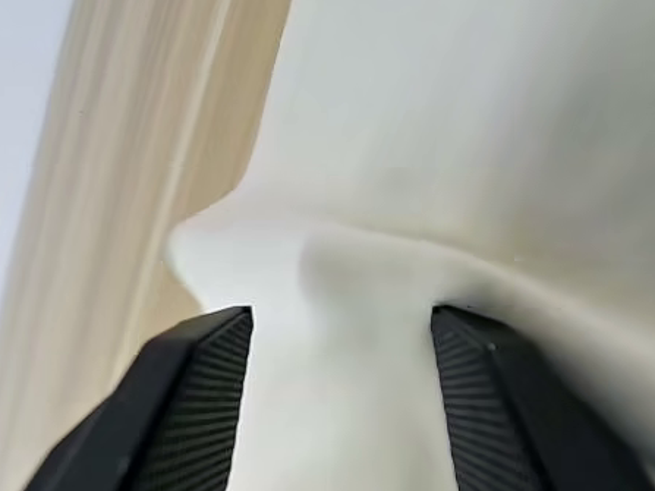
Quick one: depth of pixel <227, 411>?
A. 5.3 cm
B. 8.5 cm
B.

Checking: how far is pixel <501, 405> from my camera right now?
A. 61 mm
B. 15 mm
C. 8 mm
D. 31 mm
A.

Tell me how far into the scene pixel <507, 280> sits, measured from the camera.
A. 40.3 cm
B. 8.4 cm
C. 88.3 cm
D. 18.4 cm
B.

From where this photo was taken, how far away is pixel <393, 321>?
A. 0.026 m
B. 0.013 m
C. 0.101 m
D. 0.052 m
C.

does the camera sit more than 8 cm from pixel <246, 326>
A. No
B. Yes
B.

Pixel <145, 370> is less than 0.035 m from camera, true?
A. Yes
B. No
B.

